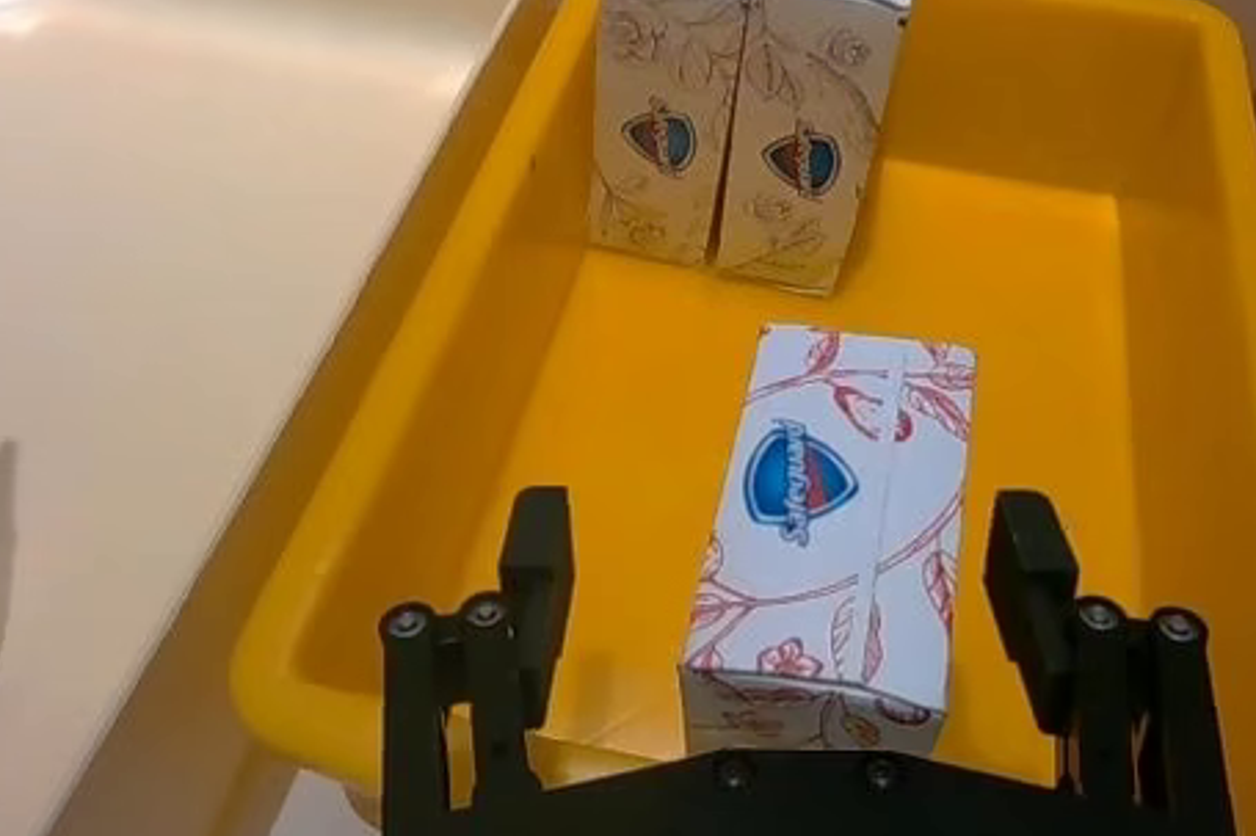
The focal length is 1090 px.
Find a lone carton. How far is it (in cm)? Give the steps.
Pixel: (829, 525)
Edges: (712, 534), (957, 556)
Size in the image = √((957 − 712)² + (556 − 534)²) = 246 px
Actual size ≈ 3.4 cm
Distance from the camera = focal length × actual size ÷ size in the image = 1090 × 3.4 ÷ 246 = 15.1 cm
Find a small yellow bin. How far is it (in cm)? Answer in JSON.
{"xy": [1111, 293], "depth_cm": 31.8}
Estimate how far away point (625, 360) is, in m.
0.295
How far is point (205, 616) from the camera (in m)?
0.173
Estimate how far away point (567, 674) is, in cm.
24.0
